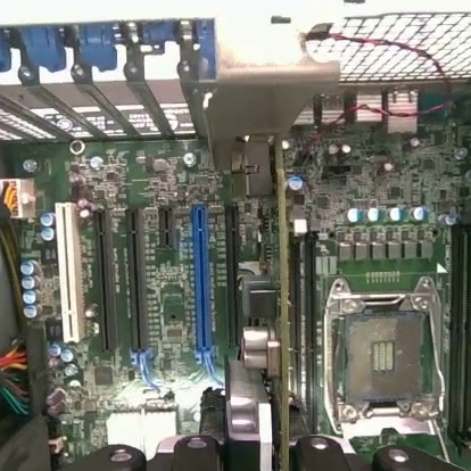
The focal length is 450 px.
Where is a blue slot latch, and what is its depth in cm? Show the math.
Position in the image: (43, 47)
Opposite edges: (25, 49), (64, 49)
Size in pixels = 64 - 25 = 39 px
Actual size ≈ 1.3 cm
Depth = focal length × actual size / size in pixels = 450 × 1.3 / 39 = 15.0 cm
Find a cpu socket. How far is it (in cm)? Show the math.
Position in the image: (380, 354)
Opposite edges: (381, 292), (384, 429)
Size in pixels = √((384 - 381)² + (429 - 292)²) = 137 px
Actual size ≈ 8.8 cm
Depth = focal length × actual size / size in pixels = 450 × 8.8 / 137 = 28.9 cm
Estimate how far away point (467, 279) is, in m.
0.29
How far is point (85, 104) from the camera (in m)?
0.20
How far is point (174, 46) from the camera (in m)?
0.17
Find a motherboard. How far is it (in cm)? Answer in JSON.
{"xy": [158, 297], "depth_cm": 28.7}
